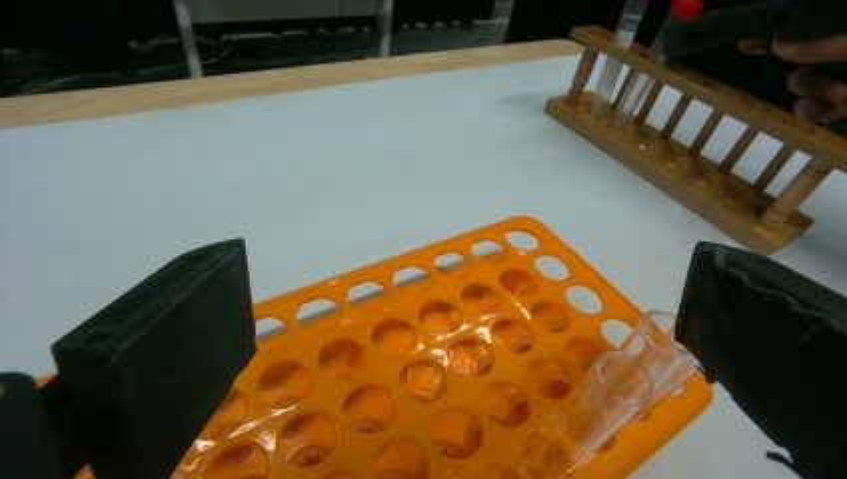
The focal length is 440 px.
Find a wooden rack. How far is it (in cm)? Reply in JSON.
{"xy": [760, 218], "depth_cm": 32.9}
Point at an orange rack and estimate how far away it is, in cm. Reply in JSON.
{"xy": [428, 354], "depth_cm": 17.2}
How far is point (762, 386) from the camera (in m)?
0.067
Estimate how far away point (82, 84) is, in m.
1.524
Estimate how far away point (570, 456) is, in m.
0.135
